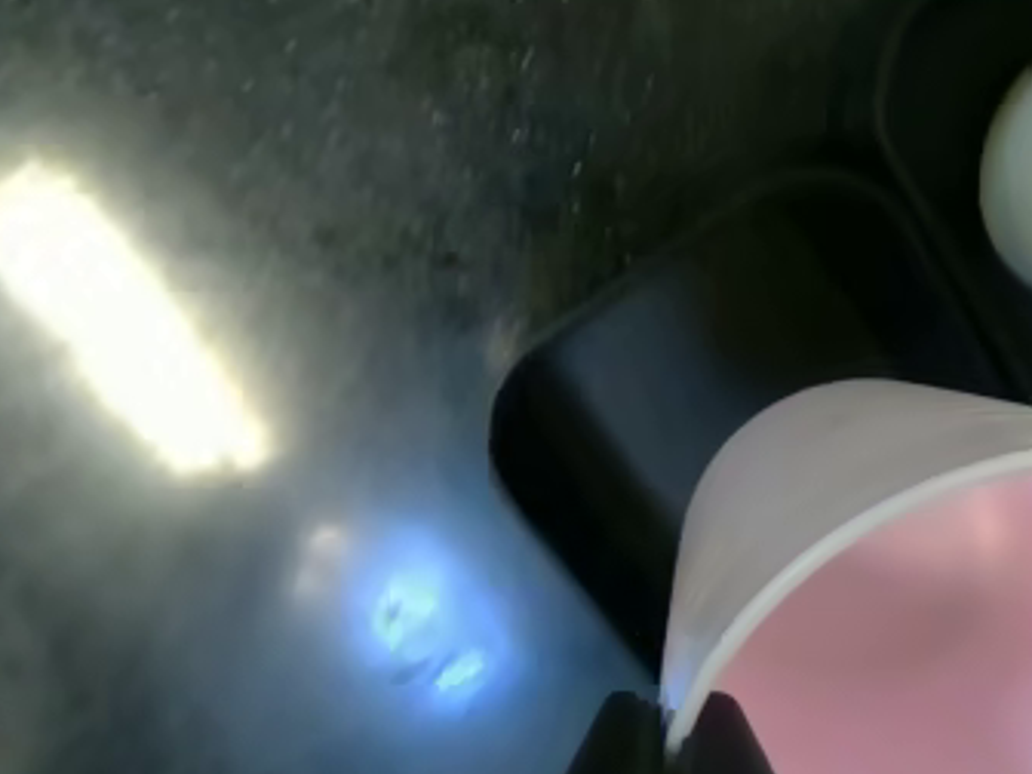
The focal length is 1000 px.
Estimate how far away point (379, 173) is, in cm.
20.4
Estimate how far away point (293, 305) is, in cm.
20.7
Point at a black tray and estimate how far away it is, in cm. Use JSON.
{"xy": [797, 299], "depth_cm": 22.4}
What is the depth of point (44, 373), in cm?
20.3
